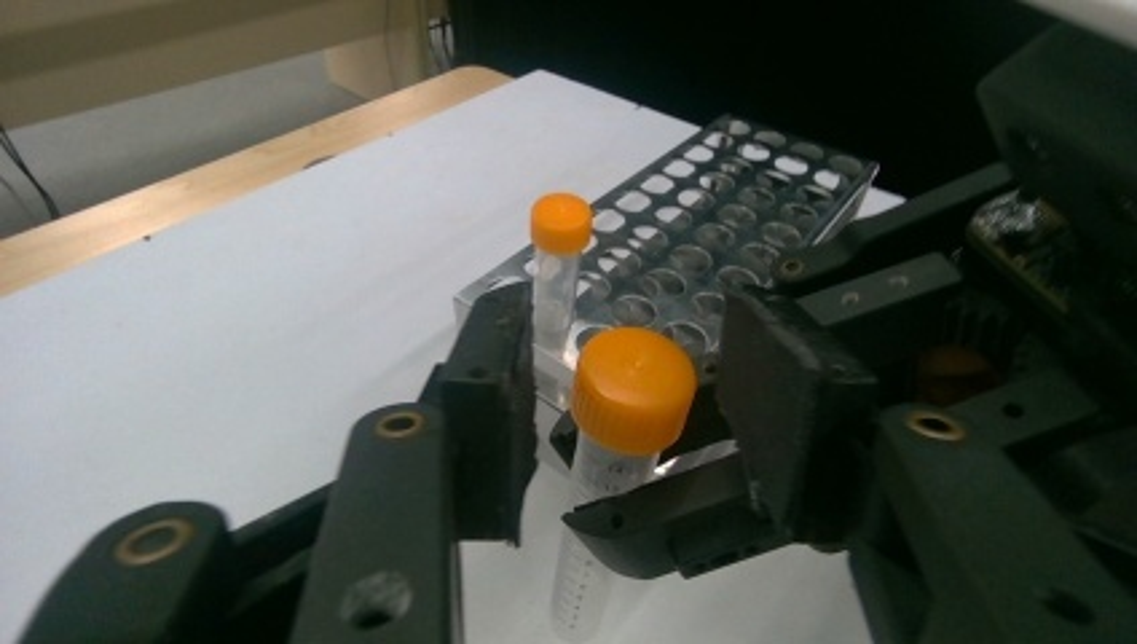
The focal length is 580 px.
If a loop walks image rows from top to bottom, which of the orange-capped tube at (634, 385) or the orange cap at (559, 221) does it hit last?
the orange-capped tube
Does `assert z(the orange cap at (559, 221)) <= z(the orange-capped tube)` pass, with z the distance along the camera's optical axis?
no
